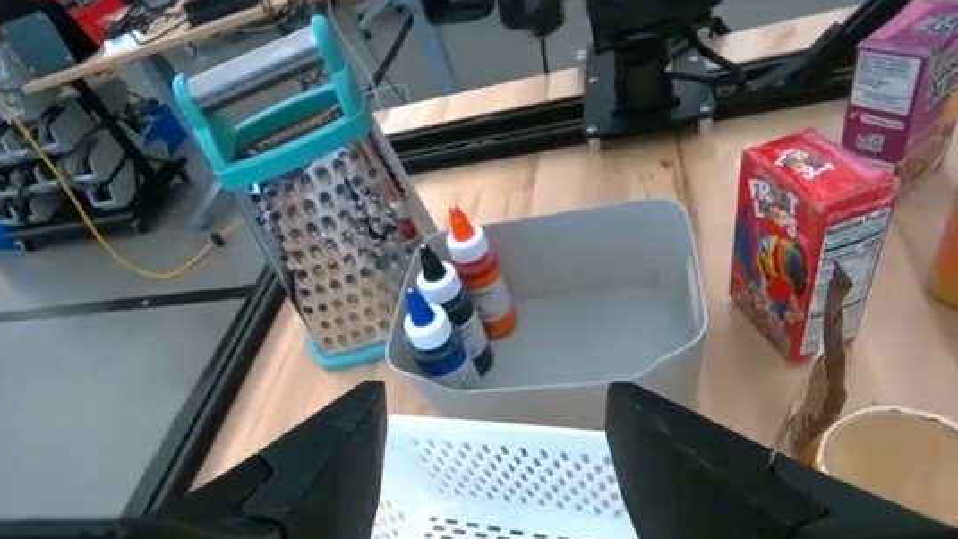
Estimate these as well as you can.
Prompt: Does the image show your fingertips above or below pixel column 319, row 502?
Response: Above.

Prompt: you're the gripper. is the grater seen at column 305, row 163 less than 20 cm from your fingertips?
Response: No.

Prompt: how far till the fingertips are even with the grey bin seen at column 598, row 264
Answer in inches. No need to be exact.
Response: About 13 in.

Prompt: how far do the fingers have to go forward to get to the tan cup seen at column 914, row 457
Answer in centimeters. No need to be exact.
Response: About 9 cm.

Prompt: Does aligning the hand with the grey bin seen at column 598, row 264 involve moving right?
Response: Yes.

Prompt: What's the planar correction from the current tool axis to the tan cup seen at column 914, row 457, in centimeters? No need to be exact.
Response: Right by 17 cm, down by 7 cm.

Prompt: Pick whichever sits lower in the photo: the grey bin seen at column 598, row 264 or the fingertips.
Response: The fingertips.

